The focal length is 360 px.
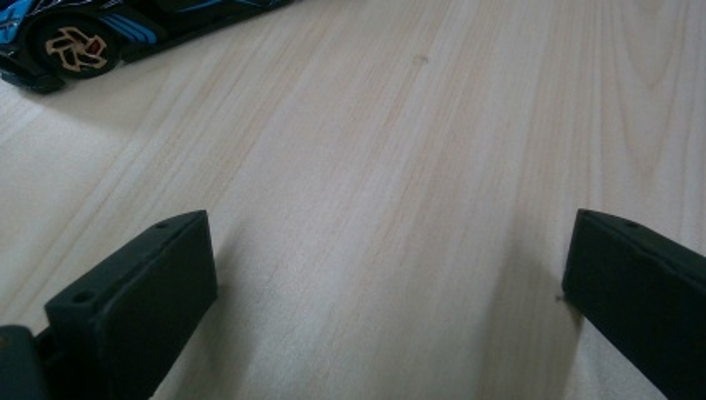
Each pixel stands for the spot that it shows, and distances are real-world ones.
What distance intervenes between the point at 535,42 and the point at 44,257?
180mm

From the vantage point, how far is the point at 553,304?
9.5 centimetres

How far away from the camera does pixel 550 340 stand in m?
0.090

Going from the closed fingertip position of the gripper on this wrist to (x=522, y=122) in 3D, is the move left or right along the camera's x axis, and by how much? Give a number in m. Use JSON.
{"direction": "right", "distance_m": 0.048}

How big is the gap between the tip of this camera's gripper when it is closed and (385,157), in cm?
2.1

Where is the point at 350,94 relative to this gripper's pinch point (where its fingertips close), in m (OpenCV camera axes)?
(-0.011, -0.045, 0.014)

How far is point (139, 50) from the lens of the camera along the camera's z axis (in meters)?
0.131

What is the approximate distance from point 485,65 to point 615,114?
47mm

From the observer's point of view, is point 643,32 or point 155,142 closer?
point 155,142

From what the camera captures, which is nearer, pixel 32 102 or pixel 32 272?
pixel 32 272

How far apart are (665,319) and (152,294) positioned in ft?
0.290

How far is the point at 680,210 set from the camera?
0.107m

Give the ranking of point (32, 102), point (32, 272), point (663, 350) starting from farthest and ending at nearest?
point (32, 102) > point (32, 272) > point (663, 350)

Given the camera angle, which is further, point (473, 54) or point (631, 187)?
point (473, 54)

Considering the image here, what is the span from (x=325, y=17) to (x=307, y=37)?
0.53 inches

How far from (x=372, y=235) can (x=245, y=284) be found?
0.037 meters

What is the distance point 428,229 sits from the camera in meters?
0.104

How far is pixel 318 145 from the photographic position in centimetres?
11.7

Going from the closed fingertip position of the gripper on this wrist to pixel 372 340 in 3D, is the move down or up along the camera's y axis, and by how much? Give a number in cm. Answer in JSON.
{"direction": "down", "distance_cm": 2.8}

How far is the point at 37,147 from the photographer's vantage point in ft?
0.381

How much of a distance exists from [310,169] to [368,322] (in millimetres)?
49

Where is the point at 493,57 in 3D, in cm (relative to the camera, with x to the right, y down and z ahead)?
(5.3, -5.4, 13.6)

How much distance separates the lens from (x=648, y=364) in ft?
0.216

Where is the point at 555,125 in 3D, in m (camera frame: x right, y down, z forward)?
(0.068, -0.025, 0.122)

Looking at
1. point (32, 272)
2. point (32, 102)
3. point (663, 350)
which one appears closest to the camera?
point (663, 350)

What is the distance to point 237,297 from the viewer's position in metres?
0.095

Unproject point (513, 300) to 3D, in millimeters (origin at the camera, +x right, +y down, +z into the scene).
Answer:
(42, 26, 95)
